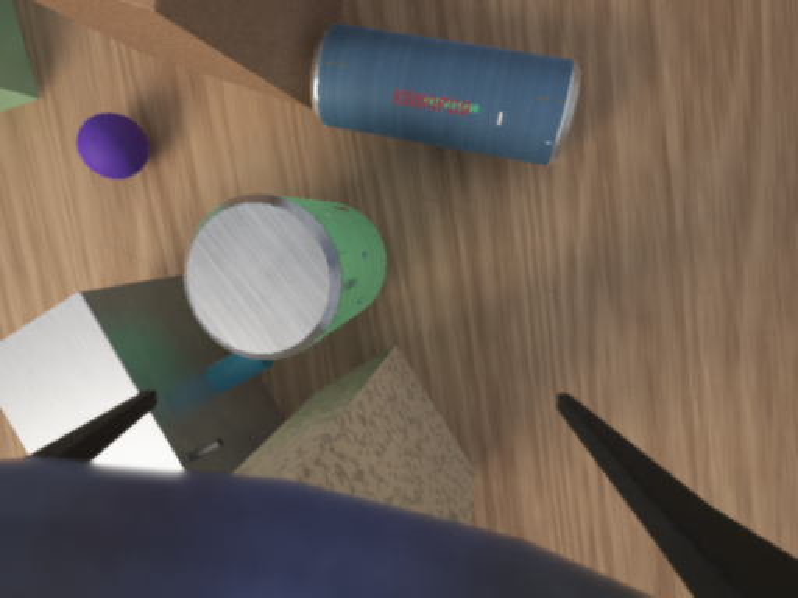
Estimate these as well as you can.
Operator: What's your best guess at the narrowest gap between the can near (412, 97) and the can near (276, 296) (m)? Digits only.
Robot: 0.04
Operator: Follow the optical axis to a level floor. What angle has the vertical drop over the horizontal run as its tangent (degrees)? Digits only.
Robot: 77
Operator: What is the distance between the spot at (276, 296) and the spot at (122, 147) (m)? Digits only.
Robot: 0.17
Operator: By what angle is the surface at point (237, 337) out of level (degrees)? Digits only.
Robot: 1
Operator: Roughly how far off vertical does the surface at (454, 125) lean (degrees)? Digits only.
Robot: 48
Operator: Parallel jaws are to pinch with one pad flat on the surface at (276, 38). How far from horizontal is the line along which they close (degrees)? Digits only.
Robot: 0
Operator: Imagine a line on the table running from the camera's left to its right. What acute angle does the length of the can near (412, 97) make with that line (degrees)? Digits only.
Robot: 11
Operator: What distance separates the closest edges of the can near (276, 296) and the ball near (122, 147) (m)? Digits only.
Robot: 0.09
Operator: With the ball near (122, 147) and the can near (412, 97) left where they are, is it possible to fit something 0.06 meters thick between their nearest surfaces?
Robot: yes
